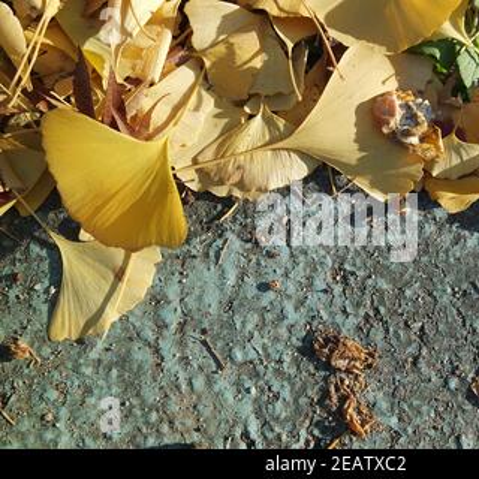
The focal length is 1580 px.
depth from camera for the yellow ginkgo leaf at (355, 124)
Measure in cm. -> Approximately 58.4 centimetres.
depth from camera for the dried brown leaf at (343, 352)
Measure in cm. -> Approximately 58.4 centimetres.
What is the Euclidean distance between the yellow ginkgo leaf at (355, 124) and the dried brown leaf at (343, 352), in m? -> Approximately 0.084 metres.
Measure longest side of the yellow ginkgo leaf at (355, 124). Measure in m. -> Approximately 0.099 metres.
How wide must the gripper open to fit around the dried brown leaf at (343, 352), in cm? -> Approximately 1.2 centimetres.
